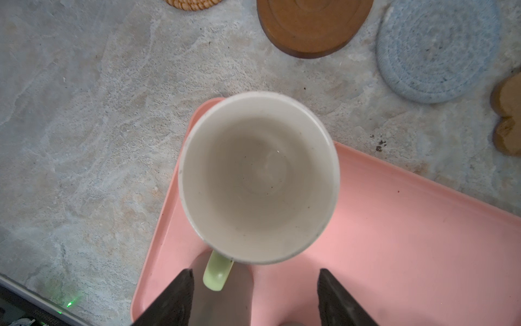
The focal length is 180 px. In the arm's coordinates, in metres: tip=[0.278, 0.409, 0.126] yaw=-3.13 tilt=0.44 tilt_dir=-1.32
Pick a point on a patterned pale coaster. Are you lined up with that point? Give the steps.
Patterned pale coaster: pixel (438, 37)
Where the gripper would land: (260, 220)
Offset right in the image ≈ 0.165 m
Offset up in the image ≈ 0.166 m
Image right, in the arm's axes = (cos(yaw), sin(yaw)) = (cos(-3.13), sin(-3.13)) = (-1.000, -0.012)
Image up, in the arm's axes = (-sin(yaw), cos(yaw)) = (0.012, -1.000)
Move = offset right · image right + offset up · image up = 0.165 · (-1.000, -0.012) + 0.166 · (0.012, -1.000) = (-0.163, -0.168) m
Target = tip + move = (0.278, 0.409) + (-0.163, -0.168) = (0.115, 0.241) m
Length of the move = √((-0.163)² + (-0.168)²) = 0.234 m
Lined up (within 0.02 m)? 0.234 ≥ 0.02, so no
